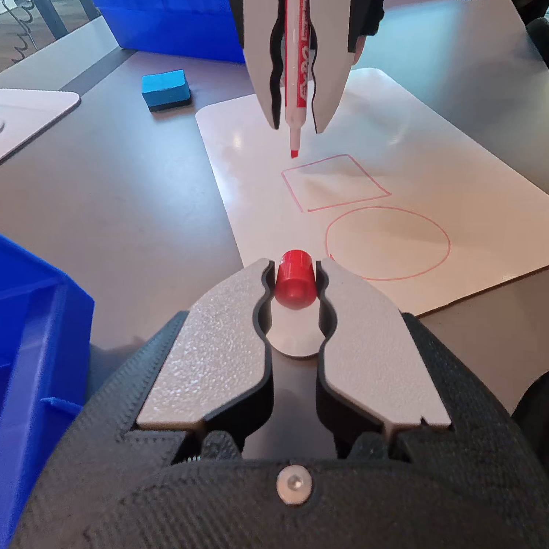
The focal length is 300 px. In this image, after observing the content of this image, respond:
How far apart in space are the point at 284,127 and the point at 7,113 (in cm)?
35.1

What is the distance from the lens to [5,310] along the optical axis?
0.522 ft

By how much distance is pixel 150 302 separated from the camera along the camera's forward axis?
0.202 meters

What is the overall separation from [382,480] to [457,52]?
0.502m

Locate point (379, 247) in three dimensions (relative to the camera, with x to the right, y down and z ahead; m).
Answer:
(0.075, -0.019, 0.202)

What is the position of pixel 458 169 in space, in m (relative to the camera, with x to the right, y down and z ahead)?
(0.155, -0.087, 0.237)

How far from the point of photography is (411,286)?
180mm

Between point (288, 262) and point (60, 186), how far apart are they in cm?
27.4

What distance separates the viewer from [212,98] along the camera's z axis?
0.371 metres

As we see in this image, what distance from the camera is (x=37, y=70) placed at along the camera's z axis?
0.490 m

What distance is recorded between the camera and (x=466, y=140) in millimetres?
260

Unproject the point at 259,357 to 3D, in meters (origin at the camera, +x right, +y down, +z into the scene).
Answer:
(-0.003, 0.022, 0.079)

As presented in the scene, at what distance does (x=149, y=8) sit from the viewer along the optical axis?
42.5 cm

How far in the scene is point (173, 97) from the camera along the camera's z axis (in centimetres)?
35.9

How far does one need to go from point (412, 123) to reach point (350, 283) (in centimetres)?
25.8

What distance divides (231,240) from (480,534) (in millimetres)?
205

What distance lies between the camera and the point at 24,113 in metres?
0.392
